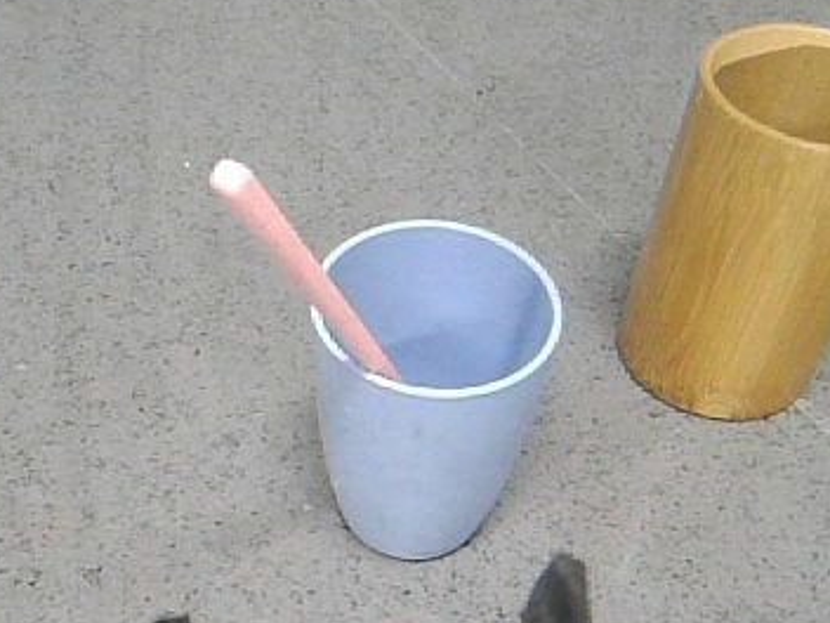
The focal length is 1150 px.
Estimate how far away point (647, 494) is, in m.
0.449
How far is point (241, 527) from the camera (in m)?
0.428
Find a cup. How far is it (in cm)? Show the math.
Pixel: (463, 310)
Edges: (381, 551), (459, 225)
Apparent size = √((459 − 381)² + (551 − 225)²) = 335 px
Real size ≈ 11.8 cm
Distance = focal length × real size / apparent size = 1150 × 11.8 / 335 = 40.5 cm
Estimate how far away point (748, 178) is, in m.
0.395
